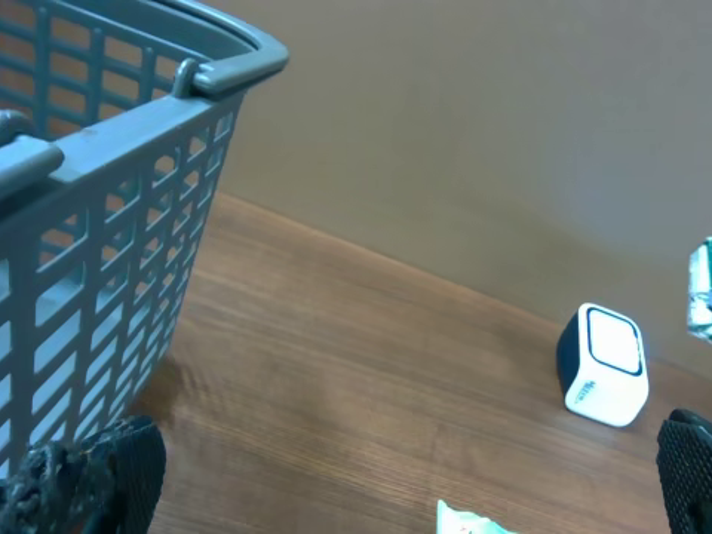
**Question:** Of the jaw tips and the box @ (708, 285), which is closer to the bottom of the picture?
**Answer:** the jaw tips

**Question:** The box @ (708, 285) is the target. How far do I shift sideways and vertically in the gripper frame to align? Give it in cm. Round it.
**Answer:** 27 cm to the right / 14 cm down

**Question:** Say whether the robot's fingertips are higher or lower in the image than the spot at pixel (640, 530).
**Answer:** higher

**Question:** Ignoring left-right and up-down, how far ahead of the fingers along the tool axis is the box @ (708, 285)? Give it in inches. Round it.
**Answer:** 13 in

